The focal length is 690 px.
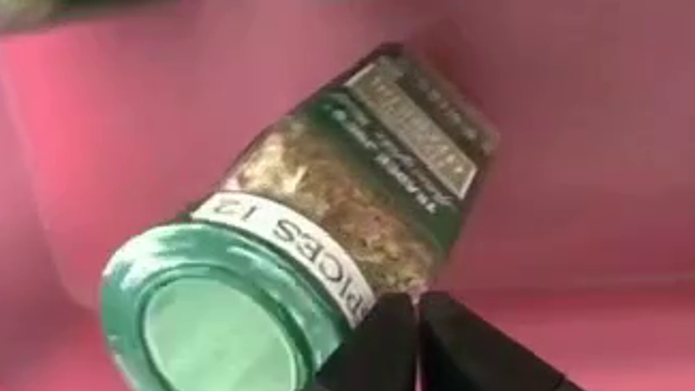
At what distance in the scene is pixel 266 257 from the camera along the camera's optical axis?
0.347 ft

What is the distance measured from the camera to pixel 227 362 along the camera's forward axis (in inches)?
4.43

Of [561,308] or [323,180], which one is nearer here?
[323,180]

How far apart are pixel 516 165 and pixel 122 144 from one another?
5.01 inches

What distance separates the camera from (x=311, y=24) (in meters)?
0.205

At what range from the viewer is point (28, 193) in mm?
241

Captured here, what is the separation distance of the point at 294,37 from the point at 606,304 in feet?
0.403

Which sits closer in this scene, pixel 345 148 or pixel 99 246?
pixel 345 148

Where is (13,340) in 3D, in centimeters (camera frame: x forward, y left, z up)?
(22.5, 10.9, -4.7)

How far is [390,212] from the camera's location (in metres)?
0.130

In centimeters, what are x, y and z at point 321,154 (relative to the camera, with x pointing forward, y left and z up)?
(12.8, 0.5, 0.7)

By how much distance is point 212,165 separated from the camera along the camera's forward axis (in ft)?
0.742

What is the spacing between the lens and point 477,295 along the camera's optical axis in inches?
8.67

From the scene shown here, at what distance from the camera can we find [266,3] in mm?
206

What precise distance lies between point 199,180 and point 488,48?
0.332 ft

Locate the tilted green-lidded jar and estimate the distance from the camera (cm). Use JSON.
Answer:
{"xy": [368, 244], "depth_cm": 12.1}

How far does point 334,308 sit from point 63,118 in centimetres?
16.1

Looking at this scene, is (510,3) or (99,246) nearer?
(510,3)
